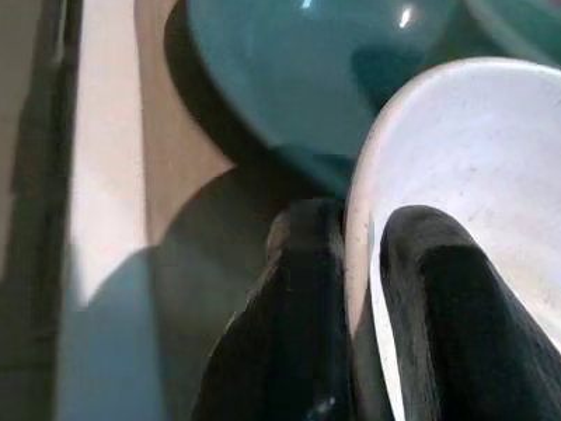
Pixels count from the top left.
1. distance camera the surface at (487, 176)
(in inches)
around 6.1 inches
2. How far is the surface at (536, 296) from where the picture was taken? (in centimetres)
around 16.8 centimetres
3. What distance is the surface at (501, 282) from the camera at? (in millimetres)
around 74 millimetres
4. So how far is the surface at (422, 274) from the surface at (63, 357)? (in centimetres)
around 12.6 centimetres
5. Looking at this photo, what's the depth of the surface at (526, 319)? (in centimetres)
around 6.8 centimetres
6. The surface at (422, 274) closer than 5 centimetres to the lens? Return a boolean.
false
